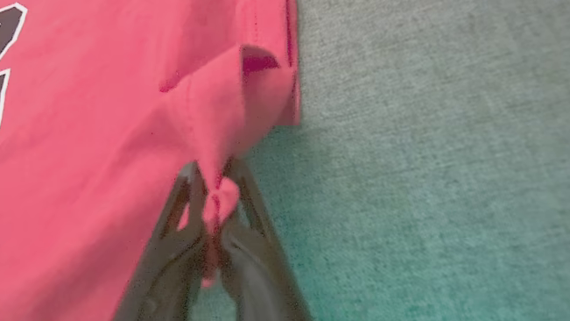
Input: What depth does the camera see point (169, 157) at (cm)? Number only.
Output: 12.3
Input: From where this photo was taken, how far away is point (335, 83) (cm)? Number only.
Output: 14.2
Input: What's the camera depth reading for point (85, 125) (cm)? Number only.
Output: 15.8
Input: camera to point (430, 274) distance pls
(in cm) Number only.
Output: 12.0
